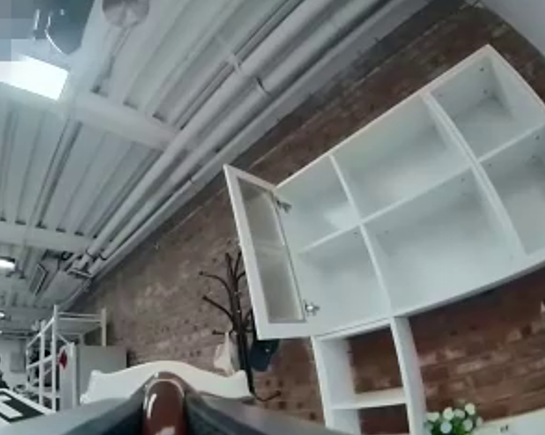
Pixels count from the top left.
How much distance lies between the spot at pixel (32, 205) and the spot at pixel (339, 116), point to point?
a: 176 centimetres b: 285 centimetres
b: 285 centimetres
Estimate depth: the spot at pixel (300, 201).
a: 142 centimetres b: 71 centimetres c: 36 centimetres d: 18 centimetres
a: 142 centimetres
depth of the spot at pixel (185, 391)
a: 6 centimetres b: 9 centimetres c: 4 centimetres
b: 9 centimetres
Identify the one closer to the camera: the spot at pixel (32, 205) or the spot at pixel (17, 363).
a: the spot at pixel (32, 205) b: the spot at pixel (17, 363)
a: the spot at pixel (32, 205)
Could you estimate how far the spot at pixel (339, 116) is from the camera?
a: 1611 centimetres b: 747 centimetres c: 160 centimetres d: 346 centimetres
c: 160 centimetres
